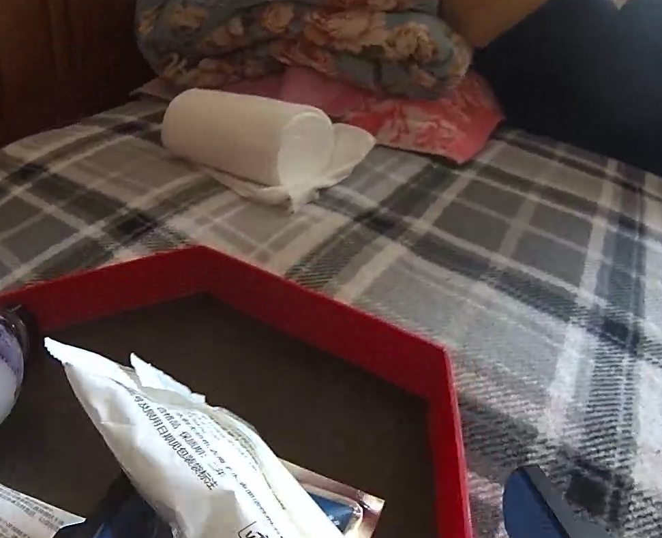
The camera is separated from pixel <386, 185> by 44.0 centimetres.
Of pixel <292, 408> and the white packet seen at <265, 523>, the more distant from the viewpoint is pixel <292, 408>.
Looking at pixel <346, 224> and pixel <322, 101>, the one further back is pixel <322, 101>.
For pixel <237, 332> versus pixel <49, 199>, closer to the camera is pixel <237, 332>.
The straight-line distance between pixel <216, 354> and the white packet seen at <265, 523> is 18.7 centimetres.
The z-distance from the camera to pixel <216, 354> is 24.6 centimetres.
